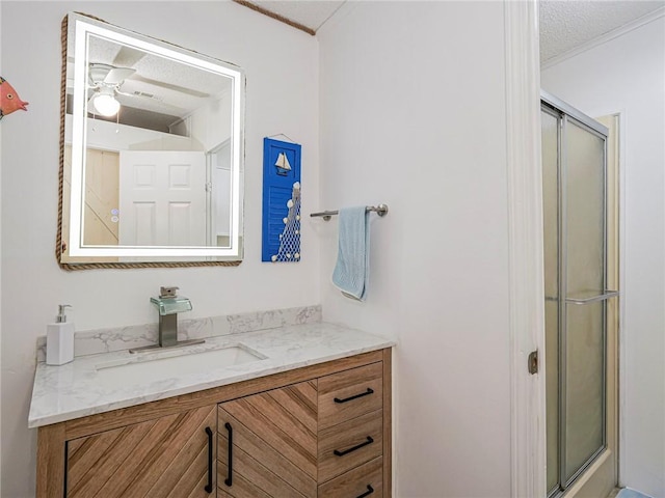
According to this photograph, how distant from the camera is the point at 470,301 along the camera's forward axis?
1198 mm

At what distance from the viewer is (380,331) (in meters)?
1.51

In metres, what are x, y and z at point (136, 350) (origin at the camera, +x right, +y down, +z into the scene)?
(-0.71, 0.37, 1.32)

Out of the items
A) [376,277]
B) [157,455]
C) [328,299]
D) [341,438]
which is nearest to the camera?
[157,455]

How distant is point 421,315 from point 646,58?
1771 millimetres

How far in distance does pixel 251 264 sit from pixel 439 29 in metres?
1.20

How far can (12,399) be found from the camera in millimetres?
1145

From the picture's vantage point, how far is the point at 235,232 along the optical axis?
5.31 feet

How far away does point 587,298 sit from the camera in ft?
5.55

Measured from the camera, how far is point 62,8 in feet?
4.10

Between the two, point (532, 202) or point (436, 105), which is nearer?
point (532, 202)

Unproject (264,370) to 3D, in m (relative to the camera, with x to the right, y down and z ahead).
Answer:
(-0.20, 0.36, 1.08)

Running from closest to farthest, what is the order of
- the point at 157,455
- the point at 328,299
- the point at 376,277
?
the point at 157,455
the point at 376,277
the point at 328,299

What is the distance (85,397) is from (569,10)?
2425mm

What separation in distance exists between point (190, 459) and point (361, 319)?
0.85 m

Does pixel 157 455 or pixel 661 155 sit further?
pixel 661 155

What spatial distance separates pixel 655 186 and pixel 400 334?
1508 millimetres

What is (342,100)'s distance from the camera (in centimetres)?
174

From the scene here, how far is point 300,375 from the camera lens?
118cm

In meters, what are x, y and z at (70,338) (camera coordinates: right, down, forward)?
(-0.85, 0.29, 1.17)

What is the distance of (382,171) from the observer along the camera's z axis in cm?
151

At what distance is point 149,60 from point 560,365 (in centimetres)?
211
